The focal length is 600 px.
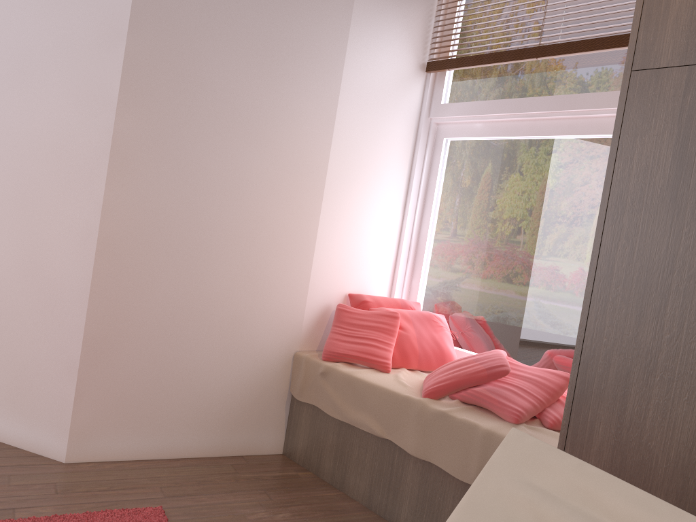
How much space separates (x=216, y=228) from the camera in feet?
9.02

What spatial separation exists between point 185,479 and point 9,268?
1.20 meters

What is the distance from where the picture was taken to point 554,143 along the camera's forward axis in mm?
2888

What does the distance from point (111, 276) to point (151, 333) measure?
308mm

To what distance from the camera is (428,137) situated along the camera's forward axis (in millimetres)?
3400

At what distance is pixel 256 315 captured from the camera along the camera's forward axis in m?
2.89

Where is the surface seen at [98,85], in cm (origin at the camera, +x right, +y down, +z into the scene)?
(-104, -73, 252)

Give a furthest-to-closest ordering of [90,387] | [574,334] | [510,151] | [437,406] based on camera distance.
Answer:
[510,151]
[574,334]
[90,387]
[437,406]

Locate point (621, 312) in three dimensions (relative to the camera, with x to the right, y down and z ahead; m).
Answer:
(0.85, 0.16, 1.88)

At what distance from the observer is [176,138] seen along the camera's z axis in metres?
2.62

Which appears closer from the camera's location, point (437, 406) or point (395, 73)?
point (437, 406)

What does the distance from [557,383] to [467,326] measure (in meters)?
0.80

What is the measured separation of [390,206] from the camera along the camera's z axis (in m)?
3.32

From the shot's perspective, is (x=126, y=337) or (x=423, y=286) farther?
(x=423, y=286)

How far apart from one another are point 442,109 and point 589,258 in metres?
1.17

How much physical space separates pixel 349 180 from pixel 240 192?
0.60 metres

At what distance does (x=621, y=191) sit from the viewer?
1.91 meters

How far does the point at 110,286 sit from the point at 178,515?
970mm

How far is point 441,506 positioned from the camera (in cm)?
230

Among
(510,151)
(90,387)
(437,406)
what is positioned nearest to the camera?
(437,406)

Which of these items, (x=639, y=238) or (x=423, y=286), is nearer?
(x=639, y=238)

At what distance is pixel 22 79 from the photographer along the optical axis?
2.64 metres

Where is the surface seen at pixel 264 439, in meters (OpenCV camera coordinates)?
(-0.41, 0.88, 2.99)
